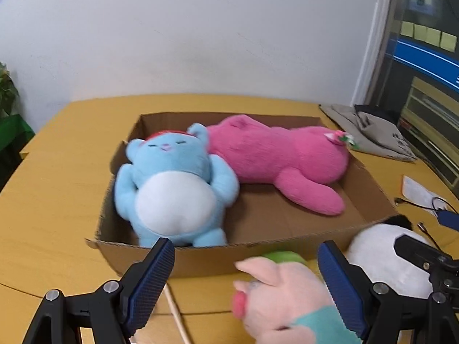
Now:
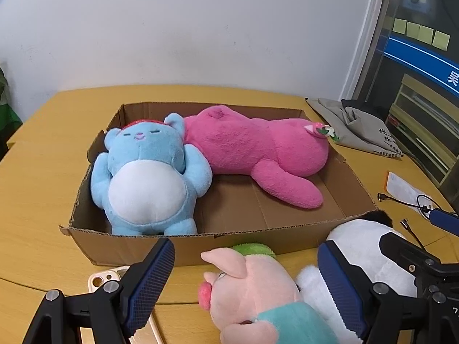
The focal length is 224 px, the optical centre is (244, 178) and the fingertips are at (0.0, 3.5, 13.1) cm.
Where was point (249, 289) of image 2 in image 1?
[285, 296]
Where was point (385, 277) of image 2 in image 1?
[410, 278]
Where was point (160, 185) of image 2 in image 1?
[189, 196]
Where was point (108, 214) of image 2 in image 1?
[135, 226]
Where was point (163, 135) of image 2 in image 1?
[190, 146]
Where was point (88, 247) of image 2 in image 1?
[116, 260]
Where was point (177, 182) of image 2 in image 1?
[206, 192]
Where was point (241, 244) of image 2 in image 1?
[272, 252]
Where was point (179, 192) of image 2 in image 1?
[208, 203]
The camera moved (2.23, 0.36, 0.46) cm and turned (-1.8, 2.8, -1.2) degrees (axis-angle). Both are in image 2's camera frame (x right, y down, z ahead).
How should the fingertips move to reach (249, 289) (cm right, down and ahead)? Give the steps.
Match in image 1: (285, 296)
Lens distortion: too large to triangulate
Estimated depth ≈ 18.2 cm
Right of the camera ≈ 0.4 cm
Down from the camera ≈ 9.8 cm
Offset = (right, down, depth) − fingertips = (0.4, 9.8, 18.2) − (0.0, 3.5, 13.1) = (0.4, 6.3, 5.1) cm
Between the fingers? no
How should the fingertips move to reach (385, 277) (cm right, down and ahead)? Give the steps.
Match in image 1: (410, 278)
Lens distortion: too large to triangulate
Estimated depth ≈ 19.1 cm
Right of the camera ≈ 15.4 cm
Down from the camera ≈ 10.8 cm
Offset = (right, down, depth) − fingertips = (15.4, 10.8, 19.1) − (0.0, 3.5, 13.1) = (15.4, 7.3, 6.0) cm
Between the fingers? no
